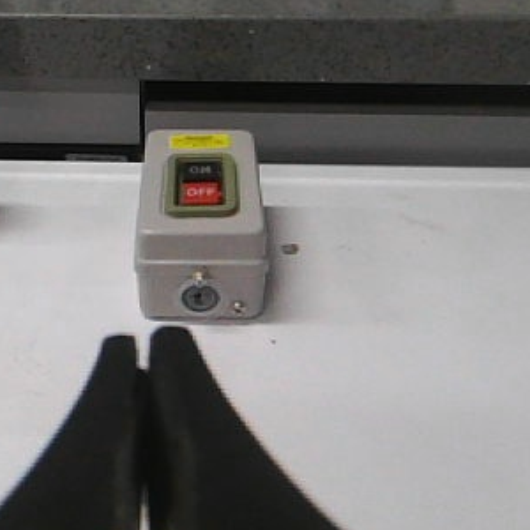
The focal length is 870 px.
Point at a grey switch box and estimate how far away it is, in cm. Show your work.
Location: (204, 232)
Opposite edges: (136, 225), (265, 225)
Size in the image = 265 - 136 = 129 px
Real size ≈ 5.6 cm
Distance = focal length × real size / size in the image = 870 × 5.6 / 129 = 37.8 cm
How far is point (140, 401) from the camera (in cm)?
9.1
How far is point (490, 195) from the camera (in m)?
0.48
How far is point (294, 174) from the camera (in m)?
0.51
